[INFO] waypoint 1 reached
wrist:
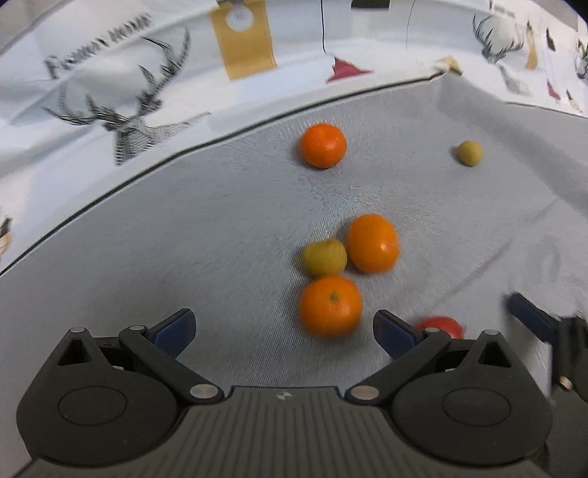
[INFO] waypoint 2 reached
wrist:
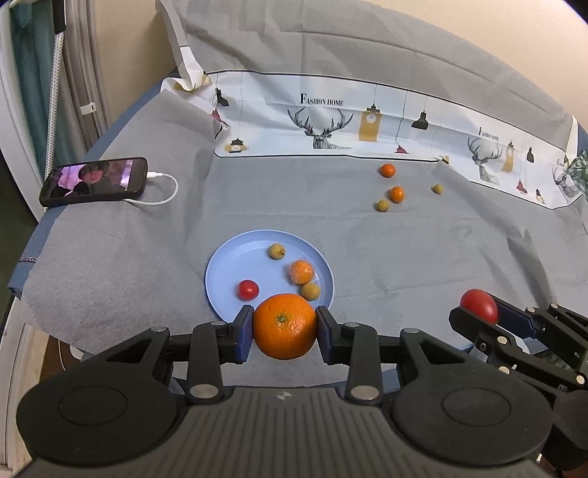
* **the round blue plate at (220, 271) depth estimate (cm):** 42.2
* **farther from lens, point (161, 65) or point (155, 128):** point (161, 65)
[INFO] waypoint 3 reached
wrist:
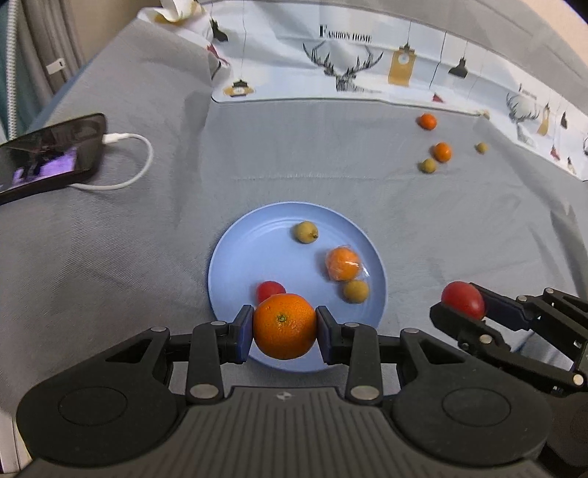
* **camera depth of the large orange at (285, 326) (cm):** 12.5
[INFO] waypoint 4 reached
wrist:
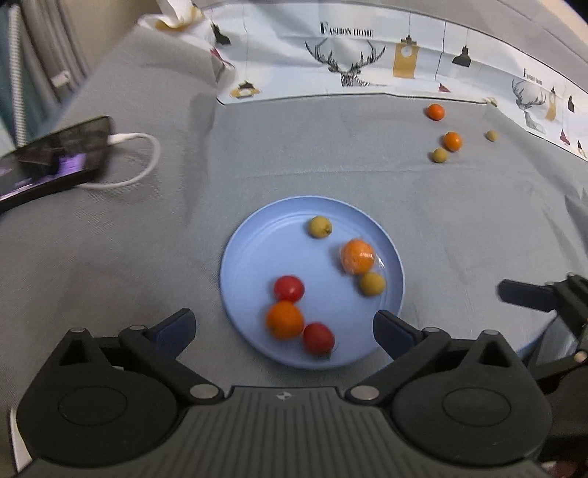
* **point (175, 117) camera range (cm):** 28.6
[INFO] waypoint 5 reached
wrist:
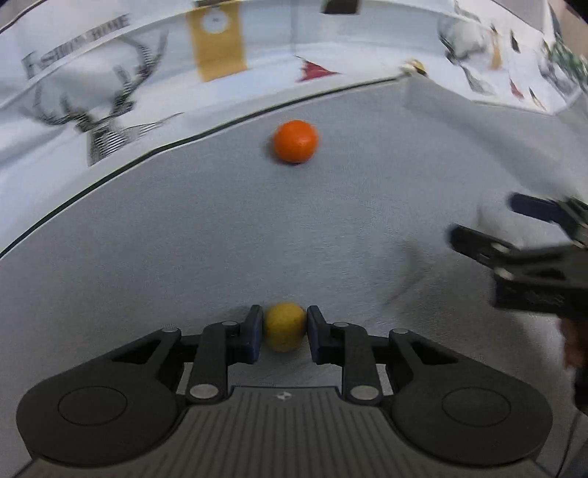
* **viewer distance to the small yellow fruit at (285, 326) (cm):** 13.2
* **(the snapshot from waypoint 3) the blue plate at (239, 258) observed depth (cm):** 30.8
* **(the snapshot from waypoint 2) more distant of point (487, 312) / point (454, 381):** point (487, 312)
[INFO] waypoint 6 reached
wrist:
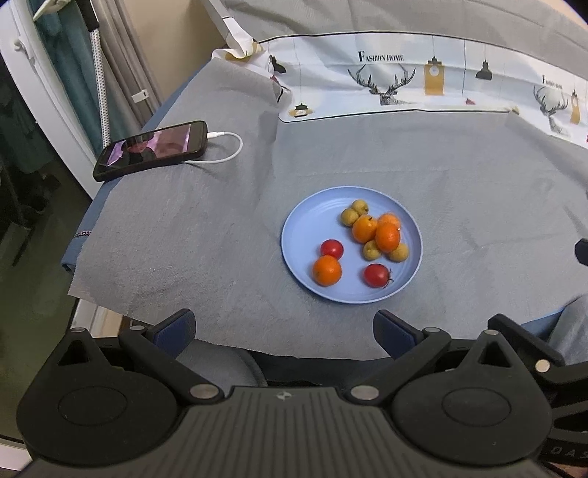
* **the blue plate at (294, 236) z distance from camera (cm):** 39.4
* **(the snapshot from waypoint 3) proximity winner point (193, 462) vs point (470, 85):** point (193, 462)
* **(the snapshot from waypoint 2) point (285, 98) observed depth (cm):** 66.8
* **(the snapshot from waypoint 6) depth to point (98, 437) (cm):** 3.6
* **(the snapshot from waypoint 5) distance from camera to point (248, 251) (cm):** 18.8
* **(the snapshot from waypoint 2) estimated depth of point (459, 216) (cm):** 62.1
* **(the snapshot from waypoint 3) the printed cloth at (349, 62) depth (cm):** 52.3
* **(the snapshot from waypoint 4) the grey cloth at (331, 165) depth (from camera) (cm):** 39.9
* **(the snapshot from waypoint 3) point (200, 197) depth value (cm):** 33.9
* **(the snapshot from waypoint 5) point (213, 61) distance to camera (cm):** 26.2
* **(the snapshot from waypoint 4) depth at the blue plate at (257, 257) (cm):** 30.6
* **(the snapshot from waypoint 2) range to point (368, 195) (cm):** 62.0
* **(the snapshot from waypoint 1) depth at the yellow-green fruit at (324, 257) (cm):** 16.6
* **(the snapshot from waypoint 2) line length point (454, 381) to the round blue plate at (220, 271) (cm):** 39.5
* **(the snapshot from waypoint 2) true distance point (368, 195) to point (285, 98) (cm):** 34.5
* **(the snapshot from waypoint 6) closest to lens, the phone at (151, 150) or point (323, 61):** phone at (151, 150)
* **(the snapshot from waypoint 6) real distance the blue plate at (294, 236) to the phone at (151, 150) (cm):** 23.2
